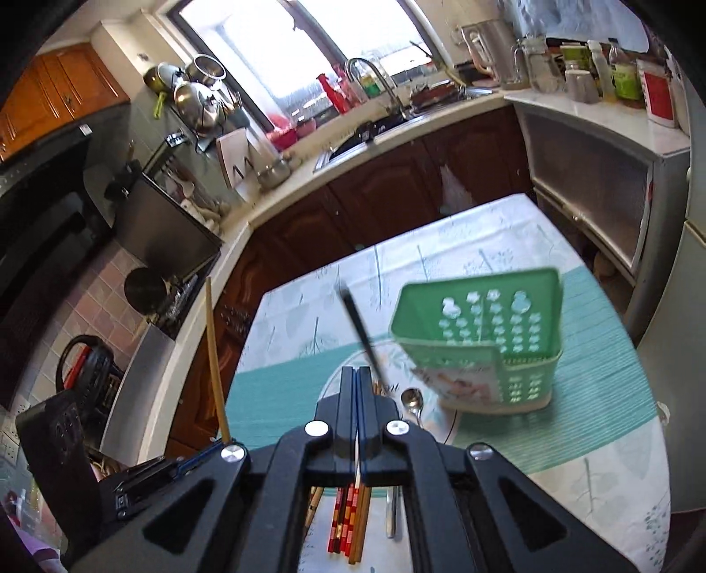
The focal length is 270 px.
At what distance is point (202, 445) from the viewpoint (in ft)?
1.62

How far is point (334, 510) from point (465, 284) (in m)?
0.28

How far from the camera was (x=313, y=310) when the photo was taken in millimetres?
529

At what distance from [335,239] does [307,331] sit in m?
0.61

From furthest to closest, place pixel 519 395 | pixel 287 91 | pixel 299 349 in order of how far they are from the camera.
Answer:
pixel 287 91 → pixel 299 349 → pixel 519 395

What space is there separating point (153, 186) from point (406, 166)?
0.89 meters

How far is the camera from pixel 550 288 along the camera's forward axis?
0.16 m

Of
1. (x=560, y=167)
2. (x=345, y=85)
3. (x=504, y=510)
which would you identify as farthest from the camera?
(x=345, y=85)

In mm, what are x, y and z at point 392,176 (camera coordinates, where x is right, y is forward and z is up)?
(130, 847, 441)

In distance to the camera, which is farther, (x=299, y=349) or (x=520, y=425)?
(x=299, y=349)

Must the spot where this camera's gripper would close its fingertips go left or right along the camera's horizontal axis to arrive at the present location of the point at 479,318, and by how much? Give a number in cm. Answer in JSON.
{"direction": "right", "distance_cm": 11.1}

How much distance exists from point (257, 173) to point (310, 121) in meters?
0.39

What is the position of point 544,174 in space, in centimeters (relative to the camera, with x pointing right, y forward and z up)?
(63.9, 66.3, 43.6)

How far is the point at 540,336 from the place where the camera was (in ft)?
0.68

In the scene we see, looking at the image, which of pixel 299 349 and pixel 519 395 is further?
pixel 299 349

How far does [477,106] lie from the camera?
2.117 feet

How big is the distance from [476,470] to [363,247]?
1.02 metres

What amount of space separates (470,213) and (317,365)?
1.306ft

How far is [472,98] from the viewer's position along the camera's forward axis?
2.289 feet

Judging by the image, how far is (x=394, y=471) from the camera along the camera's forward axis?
0.07 m

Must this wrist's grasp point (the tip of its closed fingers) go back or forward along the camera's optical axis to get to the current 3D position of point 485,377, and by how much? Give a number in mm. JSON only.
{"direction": "forward", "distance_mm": 52}

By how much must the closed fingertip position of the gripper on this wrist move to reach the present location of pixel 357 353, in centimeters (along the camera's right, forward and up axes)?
(0.4, 26.6, -3.6)

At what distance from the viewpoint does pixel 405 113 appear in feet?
3.00

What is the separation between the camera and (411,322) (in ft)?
0.74

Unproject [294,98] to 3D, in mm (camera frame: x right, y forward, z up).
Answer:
(-334, 1158, 1150)

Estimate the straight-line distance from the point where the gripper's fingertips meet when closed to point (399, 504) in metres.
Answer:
0.20

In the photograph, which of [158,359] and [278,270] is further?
[278,270]
